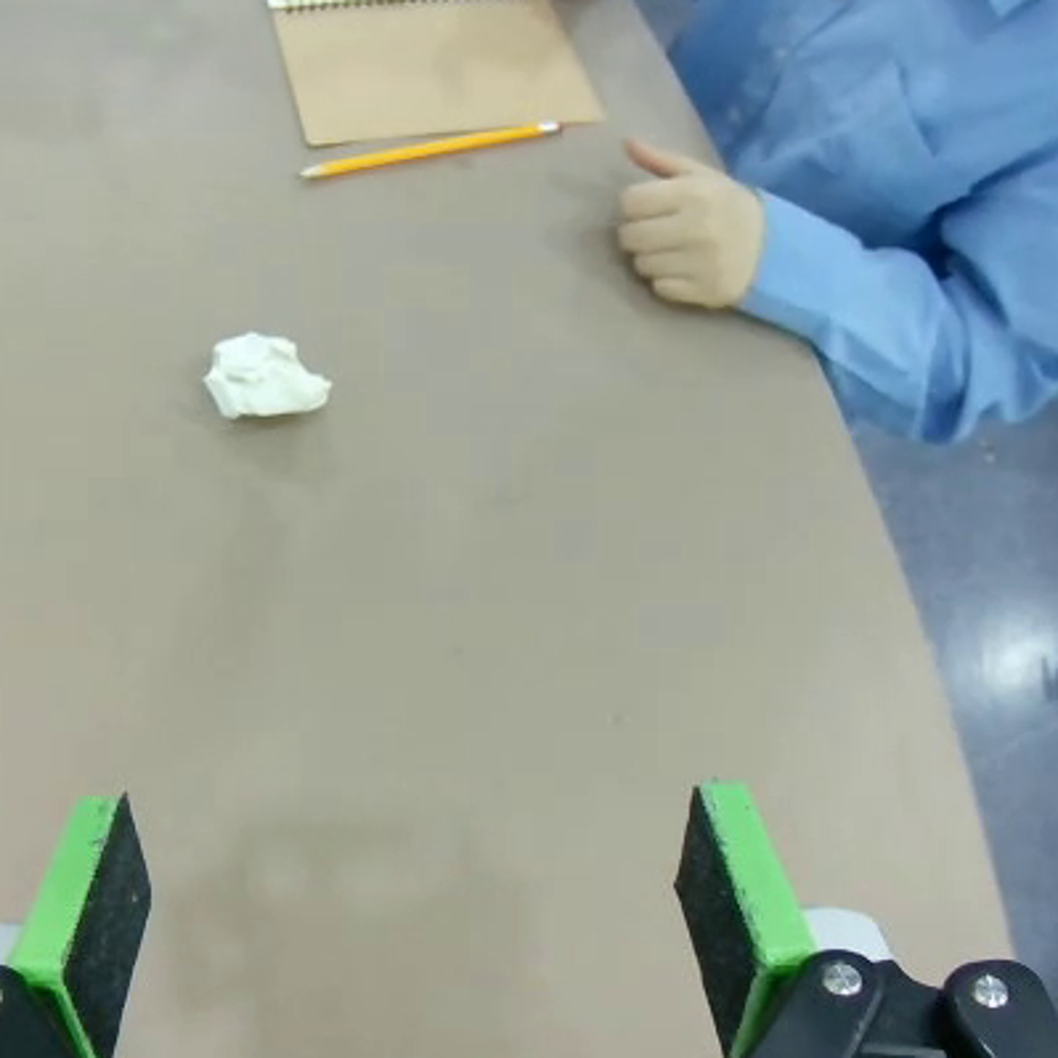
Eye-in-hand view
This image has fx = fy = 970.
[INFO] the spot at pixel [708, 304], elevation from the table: 1.8 centimetres
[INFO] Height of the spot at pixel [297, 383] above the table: 1.6 centimetres
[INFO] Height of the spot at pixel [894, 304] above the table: 4.2 centimetres
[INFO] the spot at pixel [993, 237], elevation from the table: 8.6 centimetres
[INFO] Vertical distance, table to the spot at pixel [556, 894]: 0.0 centimetres
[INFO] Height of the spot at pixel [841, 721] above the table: 0.0 centimetres
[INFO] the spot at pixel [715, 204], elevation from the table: 6.5 centimetres
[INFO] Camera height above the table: 46.4 centimetres
